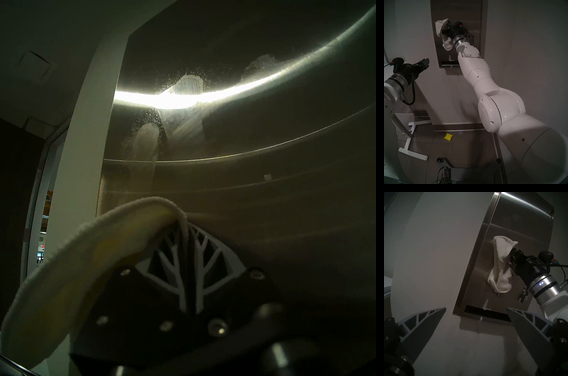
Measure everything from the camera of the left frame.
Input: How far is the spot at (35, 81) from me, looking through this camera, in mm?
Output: Close to 1172mm.
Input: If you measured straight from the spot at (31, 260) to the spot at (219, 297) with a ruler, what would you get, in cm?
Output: Around 182cm.
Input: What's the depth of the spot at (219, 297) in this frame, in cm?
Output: Roughly 6cm from the viewpoint.
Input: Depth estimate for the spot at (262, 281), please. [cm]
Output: The camera is 7cm from the spot at (262, 281).
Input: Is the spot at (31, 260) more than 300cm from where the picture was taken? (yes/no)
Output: No.
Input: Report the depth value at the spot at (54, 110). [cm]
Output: Estimated at 138cm.
